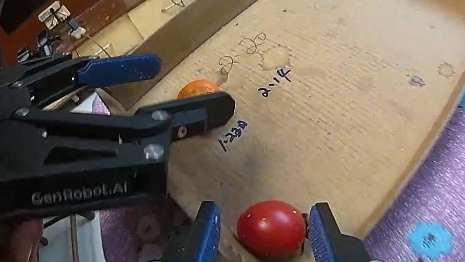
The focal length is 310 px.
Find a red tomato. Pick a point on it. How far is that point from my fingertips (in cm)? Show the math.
Where the fingertips would meet: pixel (264, 216), depth ≈ 12.9 cm
Red tomato: pixel (270, 227), depth ≈ 13.7 cm
Ahead = object depth - fingertip depth = 13.7 - 12.9 = 0.8 cm
Right of the fingertips ≈ 0.3 cm
Down from the fingertips ≈ 0.8 cm
Straight-line distance = √(ahead² + right² + down²) = √(0.8² + 0.3² + 0.8²) = 1.2 cm
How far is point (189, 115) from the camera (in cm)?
13.3
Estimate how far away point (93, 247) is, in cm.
105.1
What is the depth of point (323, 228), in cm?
9.7
